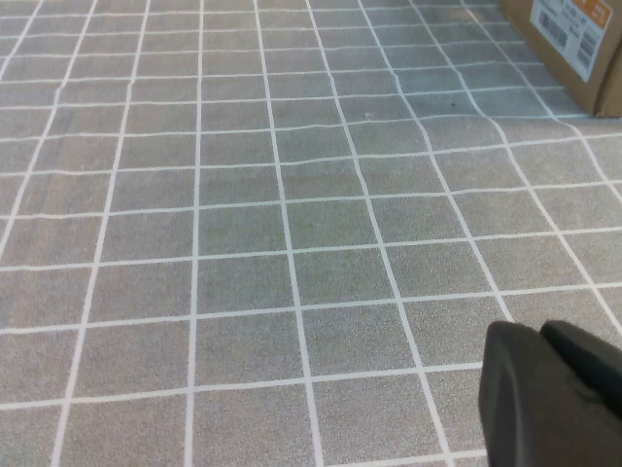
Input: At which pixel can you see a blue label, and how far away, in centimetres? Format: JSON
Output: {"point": null, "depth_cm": null}
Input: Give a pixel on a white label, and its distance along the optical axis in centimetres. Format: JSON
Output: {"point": [573, 44], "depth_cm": 42.1}
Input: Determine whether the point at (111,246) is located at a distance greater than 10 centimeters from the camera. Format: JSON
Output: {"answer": true}
